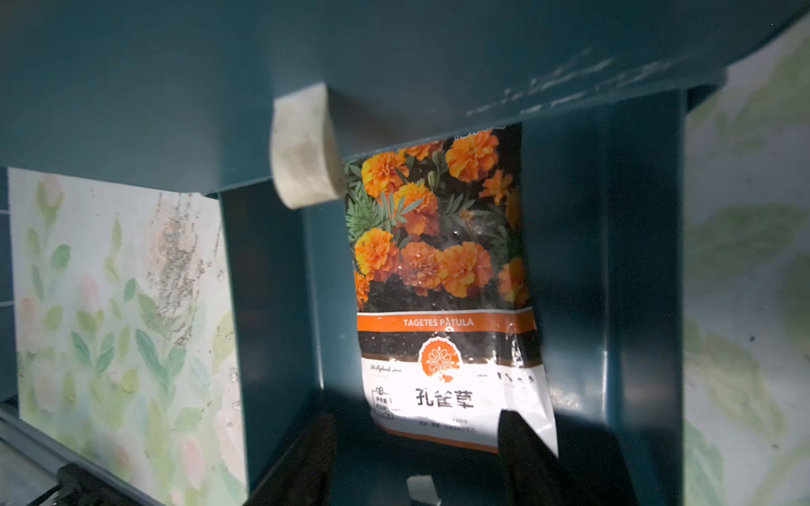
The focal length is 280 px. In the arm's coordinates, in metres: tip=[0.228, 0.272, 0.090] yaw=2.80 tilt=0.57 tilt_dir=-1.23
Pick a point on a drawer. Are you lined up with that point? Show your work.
Drawer: pixel (604, 263)
Where the gripper would land: (454, 356)
Offset right in the image ~ 0.072 m
Offset up in the image ~ 0.049 m
Image right, in the arm's axes = (cos(yaw), sin(yaw)) = (cos(2.80), sin(2.80)) = (-0.942, 0.335)
Image up, in the arm's axes = (-sin(yaw), cos(yaw)) = (-0.335, -0.942)
Move = offset right * image right + offset up * image up = 0.072 * (-0.942, 0.335) + 0.049 * (-0.335, -0.942) = (-0.084, -0.022) m
Target = tip + move = (0.228, 0.272) + (-0.084, -0.022) = (0.144, 0.250) m
Distance to move = sqrt((-0.084)**2 + (-0.022)**2) = 0.087 m
Lined up (within 0.02 m)? 0.087 >= 0.02, so no
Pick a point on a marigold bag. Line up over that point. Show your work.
Marigold bag: pixel (443, 285)
Where the gripper would land: (454, 356)
Offset right in the image ~ -0.005 m
Offset up in the image ~ 0.036 m
Image right, in the arm's axes = (cos(yaw), sin(yaw)) = (cos(2.80), sin(2.80)) = (-0.942, 0.335)
Image up, in the arm's axes = (-sin(yaw), cos(yaw)) = (-0.335, -0.942)
Move = offset right * image right + offset up * image up = -0.005 * (-0.942, 0.335) + 0.036 * (-0.335, -0.942) = (-0.007, -0.036) m
Target = tip + move = (0.228, 0.272) + (-0.007, -0.036) = (0.221, 0.236) m
Distance to move = sqrt((-0.007)**2 + (-0.036)**2) = 0.037 m
Lined up before the move (within 0.02 m)? 0.037 >= 0.02, so no
